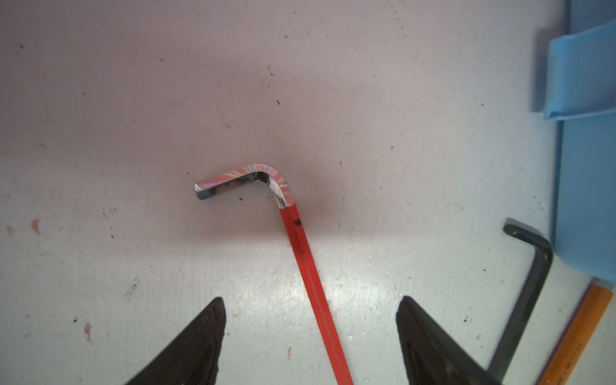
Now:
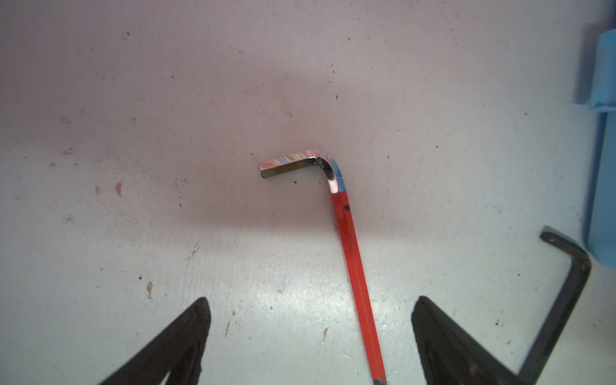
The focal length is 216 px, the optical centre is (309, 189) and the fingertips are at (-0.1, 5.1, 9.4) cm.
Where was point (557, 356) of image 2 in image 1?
[524, 345]
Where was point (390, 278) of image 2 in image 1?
[353, 288]
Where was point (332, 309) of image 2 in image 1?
[294, 327]
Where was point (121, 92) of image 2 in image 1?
[23, 116]
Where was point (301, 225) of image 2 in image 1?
[252, 244]
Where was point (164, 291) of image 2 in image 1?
[105, 331]
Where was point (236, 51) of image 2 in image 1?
[157, 59]
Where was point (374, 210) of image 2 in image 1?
[330, 220]
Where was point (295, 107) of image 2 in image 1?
[232, 117]
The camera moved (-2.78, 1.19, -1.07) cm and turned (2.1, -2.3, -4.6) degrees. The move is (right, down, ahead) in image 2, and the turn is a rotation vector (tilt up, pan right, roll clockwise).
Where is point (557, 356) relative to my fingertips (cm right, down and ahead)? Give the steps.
Same point in image 1: (524, 345)
Lens distortion: small
Corrected for the turn = (524, 345) rotated by (-2.1, 2.3, 4.6) degrees = (534, 383)
Parallax in y = 383 - 356 = 27 px
Pixels from centre = 383 - 189 = 194 px
Depth = (focal length · move down - pixels from centre · move ahead) / parallax = (216 · 1.19 - 194 · (-1.07)) / 27 = (257.04 - (-207.58)) / 27 = 464.62 / 27 = 17.2 cm
Right of the camera ≈ 19.8 cm
Down from the camera ≈ 12.6 cm
From the fingertips = (right, down, depth) - fingertips = (19.8, 12.6, 17.2) - (-0.1, 5.1, 9.4) = (19.9, 7.5, 7.8) cm
Between the fingers? no
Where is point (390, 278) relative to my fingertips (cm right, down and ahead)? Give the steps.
Same point in image 1: (353, 288)
Lens distortion: small
Corrected for the turn = (353, 288) rotated by (-2.1, 2.3, 4.6) degrees = (354, 302)
Parallax in x = 354 - 390 = -36 px
Pixels from centre = 354 - 309 = 45 px
Depth = (focal length · move right - pixels from centre · move ahead) / parallax = (216 · (-2.78) - 45 · (-1.07)) / (-36) = (-600.48 - (-48.15)) / (-36) = -552.33 / (-36) = 15.3 cm
Right of the camera ≈ 5.7 cm
Down from the camera ≈ 5.9 cm
From the fingertips = (right, down, depth) - fingertips = (5.7, 5.9, 15.3) - (-0.1, 5.1, 9.4) = (5.8, 0.8, 5.9) cm
Between the fingers? no
